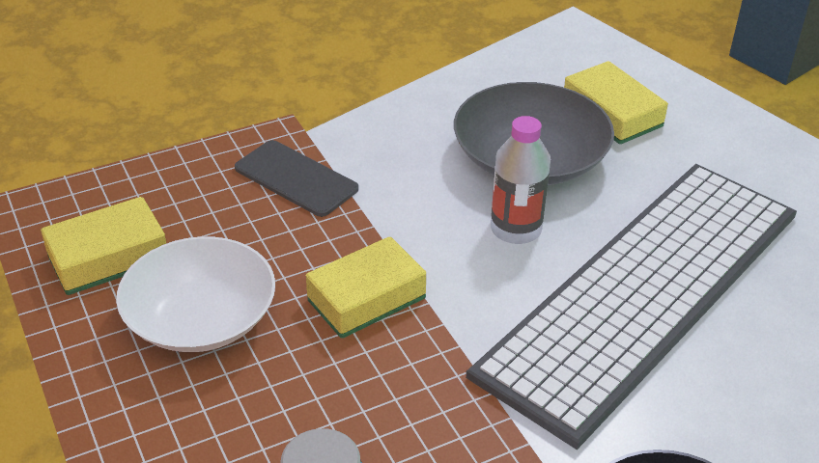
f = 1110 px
(1) Which has the larger depth value, the sponge near 620,99 or point 419,383?
Solution: The sponge near 620,99
(2) Say which is more distant from the camera: point 784,110 or the bottle near 521,183.
Solution: Point 784,110
(3) The bowl near 196,293 is how far from the camera?
Solution: 1.15 m
(4) the depth at point 348,169?
Solution: 1.31 m
(5) How far are the bowl near 196,293 and the sponge near 620,99 from each other?
Solution: 0.58 m
(6) Find the distance between point 98,169 and the camera.
Solution: 1.31 m
